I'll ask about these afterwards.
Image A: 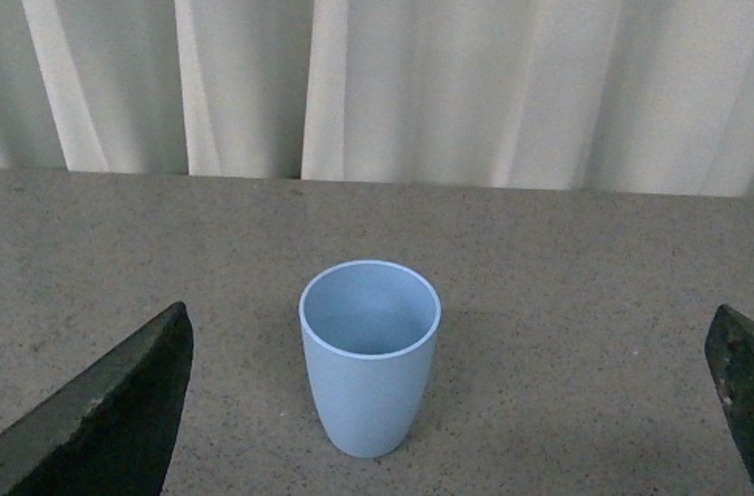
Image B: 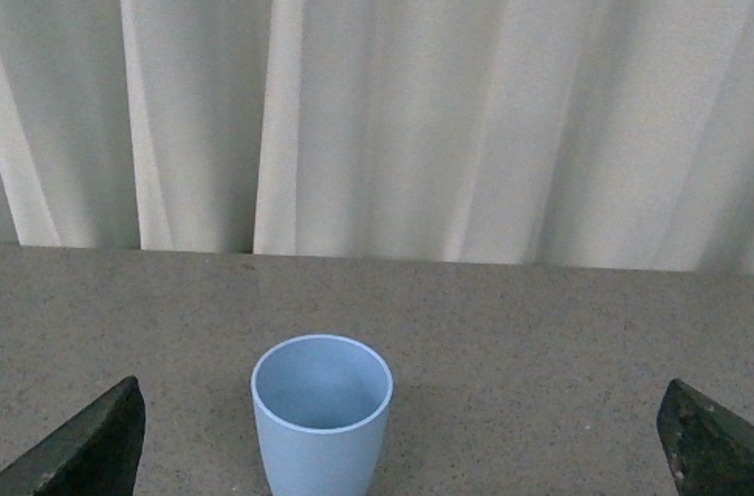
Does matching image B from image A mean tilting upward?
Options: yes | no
yes
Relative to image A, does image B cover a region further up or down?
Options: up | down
up
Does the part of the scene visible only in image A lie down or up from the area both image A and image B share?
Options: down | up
down
